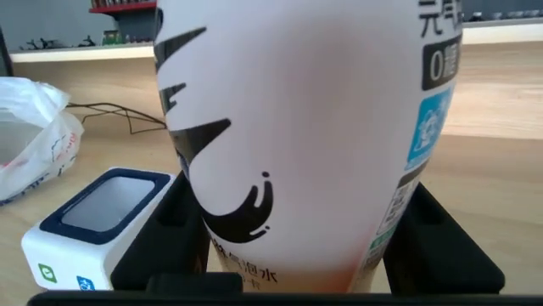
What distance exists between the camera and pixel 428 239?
7.2cm

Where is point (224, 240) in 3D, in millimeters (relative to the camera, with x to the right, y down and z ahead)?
(-13, 25, 77)

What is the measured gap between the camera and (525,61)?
1.171ft

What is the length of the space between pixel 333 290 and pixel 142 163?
16.78 inches

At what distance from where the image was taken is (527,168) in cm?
32.9

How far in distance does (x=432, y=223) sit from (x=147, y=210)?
0.213 metres

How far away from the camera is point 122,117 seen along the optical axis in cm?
66.2

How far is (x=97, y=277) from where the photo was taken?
192 millimetres

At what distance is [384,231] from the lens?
73 millimetres

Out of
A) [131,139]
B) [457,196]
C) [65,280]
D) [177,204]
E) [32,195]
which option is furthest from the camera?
[131,139]

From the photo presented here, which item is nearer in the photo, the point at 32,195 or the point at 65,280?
the point at 65,280

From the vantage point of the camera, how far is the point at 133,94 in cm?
64.0

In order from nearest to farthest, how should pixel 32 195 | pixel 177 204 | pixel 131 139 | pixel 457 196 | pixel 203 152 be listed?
pixel 203 152 < pixel 177 204 < pixel 457 196 < pixel 32 195 < pixel 131 139

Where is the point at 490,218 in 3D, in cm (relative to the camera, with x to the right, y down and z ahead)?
(21.4, 6.5, 26.6)

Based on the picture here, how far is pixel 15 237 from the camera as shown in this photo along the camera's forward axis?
1.001 feet

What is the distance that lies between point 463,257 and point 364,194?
3.1 cm

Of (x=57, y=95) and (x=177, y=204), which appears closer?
(x=177, y=204)

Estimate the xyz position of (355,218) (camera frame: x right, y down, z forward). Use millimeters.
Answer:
(20, 16, 65)

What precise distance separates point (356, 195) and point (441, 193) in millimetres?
300

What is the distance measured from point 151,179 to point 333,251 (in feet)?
0.777

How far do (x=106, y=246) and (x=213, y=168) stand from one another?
182mm

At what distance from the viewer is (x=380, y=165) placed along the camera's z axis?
0.192 ft

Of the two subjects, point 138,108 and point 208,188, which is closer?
point 208,188
